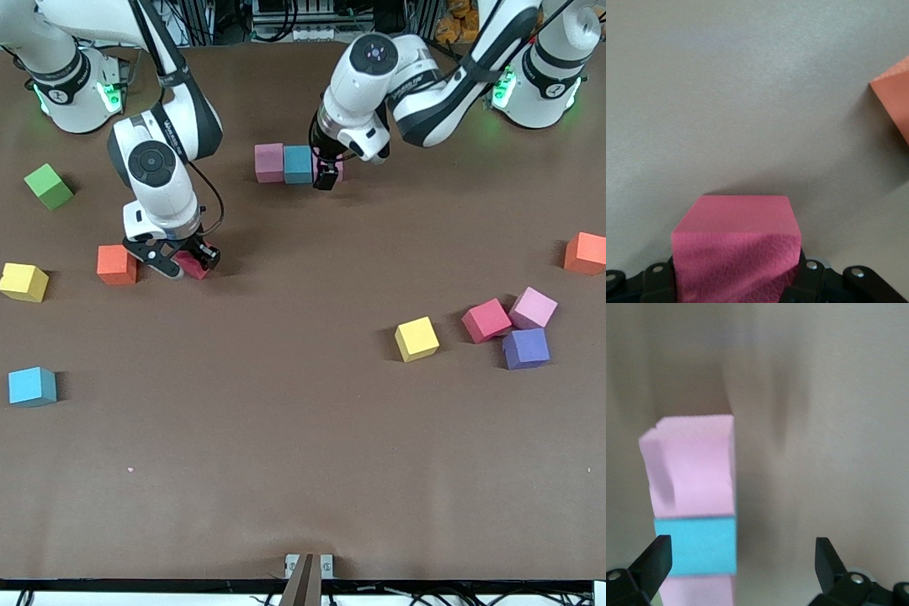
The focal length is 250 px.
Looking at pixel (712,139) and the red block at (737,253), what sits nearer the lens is the red block at (737,253).
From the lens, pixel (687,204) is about 17.0 centimetres away.
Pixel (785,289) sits 8.9 centimetres from the camera.
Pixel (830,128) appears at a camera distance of 16.8 centimetres.
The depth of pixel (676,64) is 16.0 centimetres.
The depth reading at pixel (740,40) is 16.0 centimetres.
